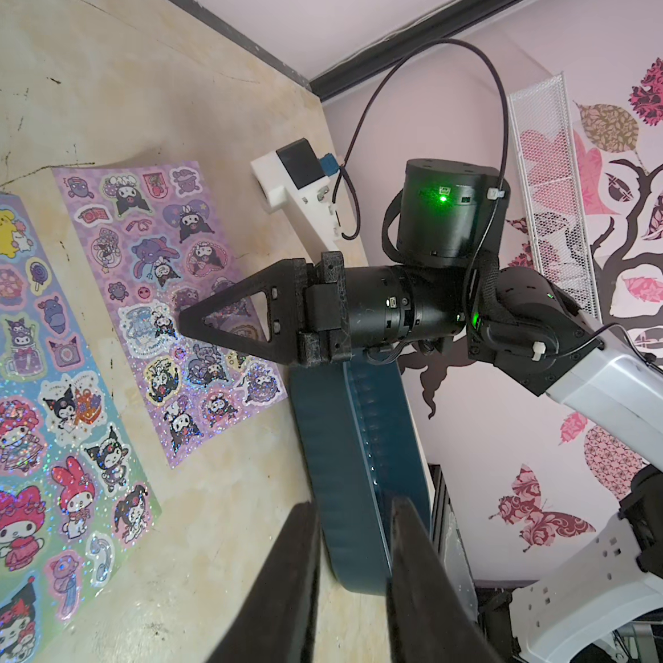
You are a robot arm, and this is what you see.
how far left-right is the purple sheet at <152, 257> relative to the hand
0.124 m to the left
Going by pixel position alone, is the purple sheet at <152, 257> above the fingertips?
yes
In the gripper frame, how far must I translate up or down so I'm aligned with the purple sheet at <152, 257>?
0.004 m up
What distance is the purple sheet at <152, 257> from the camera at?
0.243 m
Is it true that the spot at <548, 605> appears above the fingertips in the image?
no
